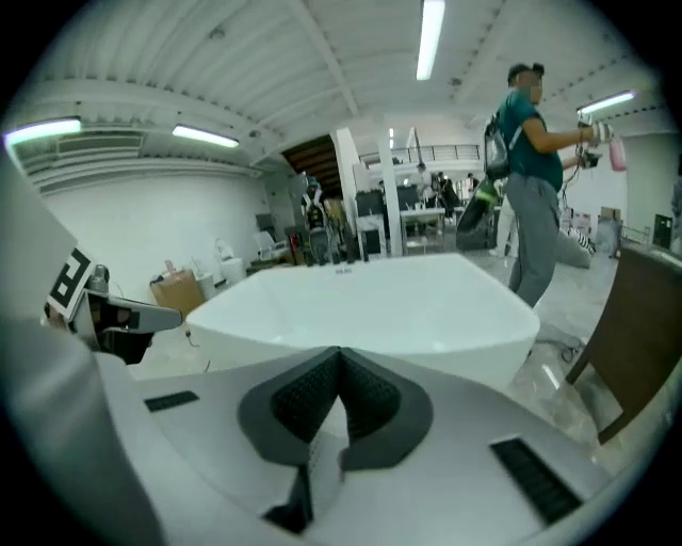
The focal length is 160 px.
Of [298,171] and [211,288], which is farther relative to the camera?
[298,171]

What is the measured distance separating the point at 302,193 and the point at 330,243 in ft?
5.954

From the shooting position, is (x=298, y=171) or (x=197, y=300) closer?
(x=197, y=300)

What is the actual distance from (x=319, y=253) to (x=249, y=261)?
2697mm

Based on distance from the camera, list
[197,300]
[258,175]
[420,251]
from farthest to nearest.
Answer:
1. [258,175]
2. [420,251]
3. [197,300]

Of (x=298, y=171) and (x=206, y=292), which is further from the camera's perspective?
(x=298, y=171)

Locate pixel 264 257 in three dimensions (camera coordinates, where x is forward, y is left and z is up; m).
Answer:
(3.074, 1.589, 0.258)

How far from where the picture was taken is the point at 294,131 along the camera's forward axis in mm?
2694

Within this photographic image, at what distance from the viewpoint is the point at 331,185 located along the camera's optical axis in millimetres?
4534

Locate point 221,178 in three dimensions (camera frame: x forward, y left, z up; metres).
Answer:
(3.094, 3.005, 2.257)

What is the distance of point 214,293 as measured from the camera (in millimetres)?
2478

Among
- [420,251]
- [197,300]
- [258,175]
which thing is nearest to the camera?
[197,300]

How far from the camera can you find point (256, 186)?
166.74 inches

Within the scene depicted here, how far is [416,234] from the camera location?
124.58 inches

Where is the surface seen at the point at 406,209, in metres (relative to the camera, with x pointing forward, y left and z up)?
(2.901, -1.227, 1.177)

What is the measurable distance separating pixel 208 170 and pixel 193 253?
1809 millimetres

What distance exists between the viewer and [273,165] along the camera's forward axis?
3.841m

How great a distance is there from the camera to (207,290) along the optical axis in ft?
7.647

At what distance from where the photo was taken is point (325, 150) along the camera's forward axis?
3449mm

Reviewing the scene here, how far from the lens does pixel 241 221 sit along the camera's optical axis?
12.503ft

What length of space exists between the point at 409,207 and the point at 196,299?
13.139 feet

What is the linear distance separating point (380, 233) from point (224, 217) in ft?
12.024

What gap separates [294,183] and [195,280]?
9.313 feet
